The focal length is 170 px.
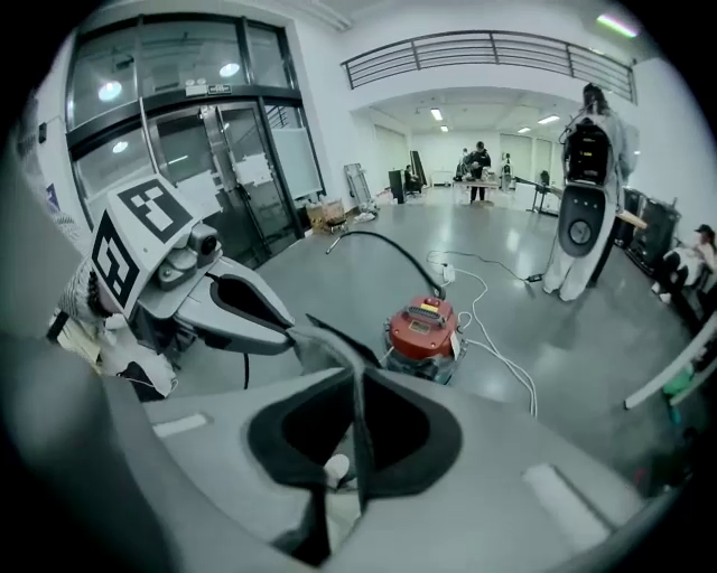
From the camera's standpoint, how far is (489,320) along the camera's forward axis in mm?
918

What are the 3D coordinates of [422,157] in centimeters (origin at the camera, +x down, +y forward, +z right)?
(-549.7, 597.3, 274.2)

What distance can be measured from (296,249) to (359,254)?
3.877 ft

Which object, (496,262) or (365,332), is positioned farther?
(496,262)

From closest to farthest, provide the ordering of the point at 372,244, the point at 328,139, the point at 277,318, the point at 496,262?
the point at 277,318
the point at 496,262
the point at 372,244
the point at 328,139

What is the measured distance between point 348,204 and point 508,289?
326.2cm

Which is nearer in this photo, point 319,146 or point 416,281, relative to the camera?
point 416,281

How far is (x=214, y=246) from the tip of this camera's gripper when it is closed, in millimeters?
158

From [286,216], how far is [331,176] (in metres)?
1.192

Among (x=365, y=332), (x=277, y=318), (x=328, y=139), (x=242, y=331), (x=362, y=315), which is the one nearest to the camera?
(x=242, y=331)

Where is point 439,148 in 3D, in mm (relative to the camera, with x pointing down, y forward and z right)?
(-5627, 5414, 3311)

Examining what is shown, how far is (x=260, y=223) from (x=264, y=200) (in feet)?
1.156

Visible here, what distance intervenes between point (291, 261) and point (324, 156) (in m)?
2.147

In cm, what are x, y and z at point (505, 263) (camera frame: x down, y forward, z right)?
(-21.0, 132.0, 141.1)

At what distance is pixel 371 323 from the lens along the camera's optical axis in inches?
43.84

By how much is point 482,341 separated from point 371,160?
183.84 inches

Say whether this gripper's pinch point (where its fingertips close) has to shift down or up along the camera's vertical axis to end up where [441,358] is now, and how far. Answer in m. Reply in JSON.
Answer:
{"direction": "down", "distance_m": 0.174}

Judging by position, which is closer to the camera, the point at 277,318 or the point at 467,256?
the point at 277,318

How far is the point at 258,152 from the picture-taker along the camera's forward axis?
1878 millimetres

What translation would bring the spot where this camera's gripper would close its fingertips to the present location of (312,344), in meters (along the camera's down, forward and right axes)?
(0.001, 0.041, -0.036)

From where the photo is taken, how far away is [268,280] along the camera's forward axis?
6.282 feet

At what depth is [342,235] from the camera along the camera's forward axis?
2.590 metres

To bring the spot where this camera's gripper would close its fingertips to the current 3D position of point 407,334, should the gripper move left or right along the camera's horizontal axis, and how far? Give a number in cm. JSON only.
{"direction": "right", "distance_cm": 15.8}

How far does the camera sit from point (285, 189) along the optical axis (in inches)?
94.16

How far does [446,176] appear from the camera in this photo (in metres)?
6.003

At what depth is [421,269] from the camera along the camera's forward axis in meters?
1.464

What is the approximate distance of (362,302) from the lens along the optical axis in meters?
1.296
